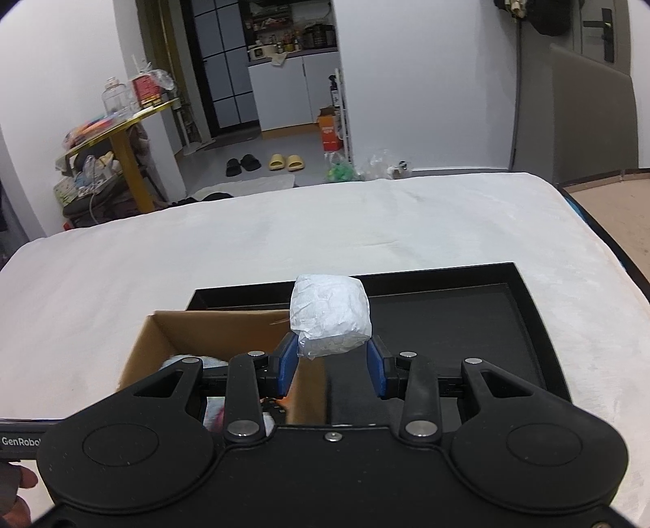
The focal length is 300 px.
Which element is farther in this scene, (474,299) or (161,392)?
(474,299)

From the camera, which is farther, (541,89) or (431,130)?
(431,130)

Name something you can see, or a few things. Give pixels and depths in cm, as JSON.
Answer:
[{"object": "tray", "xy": [447, 325], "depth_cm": 31.5}, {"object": "white cloth", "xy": [203, 252], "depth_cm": 51.2}, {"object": "cluttered side table", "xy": [118, 126], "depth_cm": 71.9}]

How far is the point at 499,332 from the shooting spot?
0.969 feet

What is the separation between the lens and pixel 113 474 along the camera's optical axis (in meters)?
0.034

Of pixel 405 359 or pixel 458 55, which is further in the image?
pixel 458 55

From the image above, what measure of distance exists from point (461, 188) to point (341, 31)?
106.6 cm

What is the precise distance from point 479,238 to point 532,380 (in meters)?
0.251

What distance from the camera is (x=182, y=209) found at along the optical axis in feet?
2.176

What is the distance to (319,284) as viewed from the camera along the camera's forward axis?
0.146 metres

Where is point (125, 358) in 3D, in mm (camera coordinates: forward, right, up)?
(340, -291, -127)

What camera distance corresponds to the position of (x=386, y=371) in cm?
9.6

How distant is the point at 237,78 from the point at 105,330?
302.4 cm

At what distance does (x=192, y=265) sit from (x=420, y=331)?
384 mm

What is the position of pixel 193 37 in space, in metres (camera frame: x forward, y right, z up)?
(2.209, -1.427, 2.369)

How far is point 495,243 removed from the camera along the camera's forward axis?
42.0 cm

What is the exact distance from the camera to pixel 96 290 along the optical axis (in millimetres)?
471

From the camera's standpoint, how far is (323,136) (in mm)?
2000
